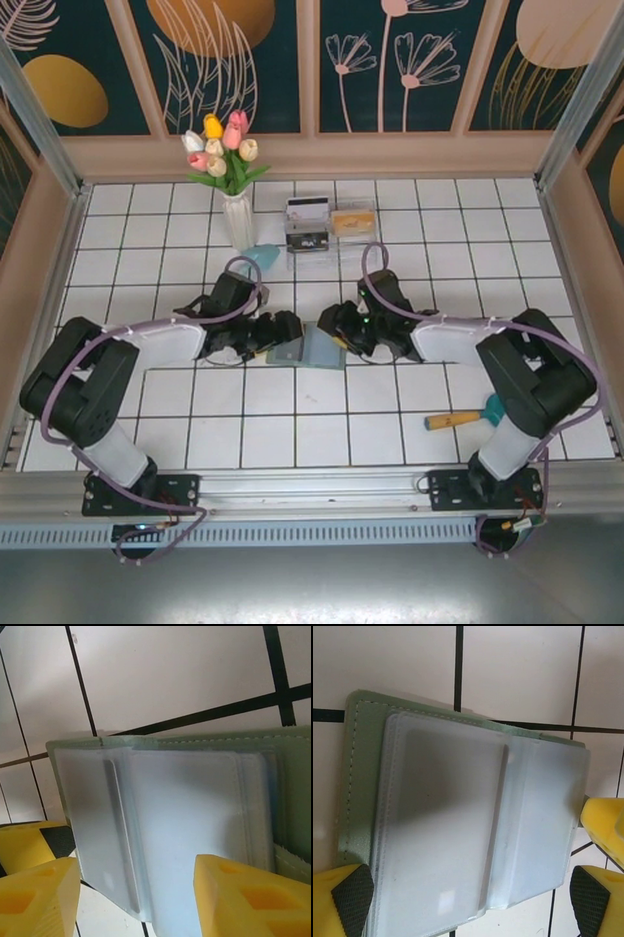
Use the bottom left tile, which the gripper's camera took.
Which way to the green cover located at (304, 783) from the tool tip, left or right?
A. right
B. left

A

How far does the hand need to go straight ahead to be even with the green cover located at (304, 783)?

6 millimeters

